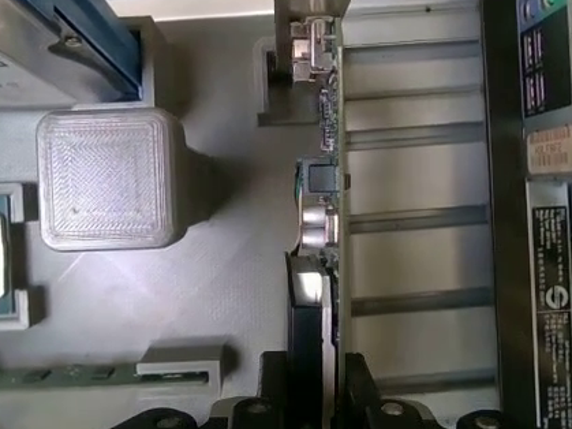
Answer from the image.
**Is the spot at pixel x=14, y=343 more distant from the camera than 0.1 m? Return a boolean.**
true

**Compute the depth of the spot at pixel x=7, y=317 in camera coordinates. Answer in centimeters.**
approximately 23.5 cm

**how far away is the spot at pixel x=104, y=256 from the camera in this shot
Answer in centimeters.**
approximately 24.5 cm

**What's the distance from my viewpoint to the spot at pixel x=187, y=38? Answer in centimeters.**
approximately 24.4 cm

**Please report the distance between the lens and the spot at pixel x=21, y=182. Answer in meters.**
approximately 0.239 m

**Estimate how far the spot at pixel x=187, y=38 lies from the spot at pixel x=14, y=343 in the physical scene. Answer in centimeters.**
approximately 16.1 cm

